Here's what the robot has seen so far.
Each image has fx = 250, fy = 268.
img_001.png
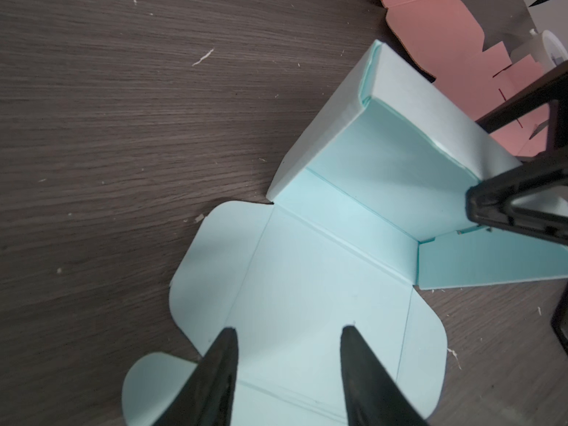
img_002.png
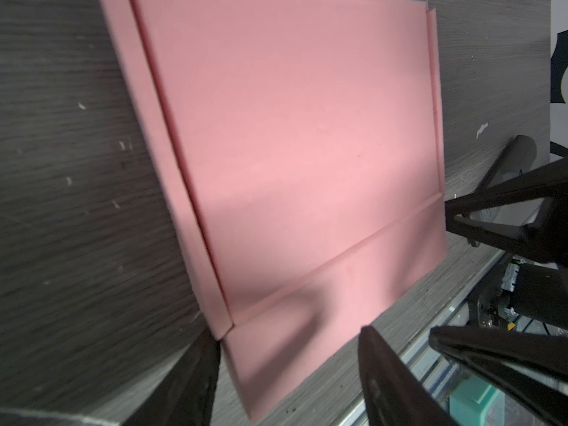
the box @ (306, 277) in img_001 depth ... 178 mm
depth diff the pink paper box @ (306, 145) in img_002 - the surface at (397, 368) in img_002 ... 23 mm
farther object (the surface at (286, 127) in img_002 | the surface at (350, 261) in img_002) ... the surface at (350, 261) in img_002
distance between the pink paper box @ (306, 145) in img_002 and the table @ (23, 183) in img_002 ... 100 mm
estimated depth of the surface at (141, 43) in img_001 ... 167 mm
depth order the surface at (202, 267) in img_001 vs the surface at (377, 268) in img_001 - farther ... the surface at (377, 268) in img_001
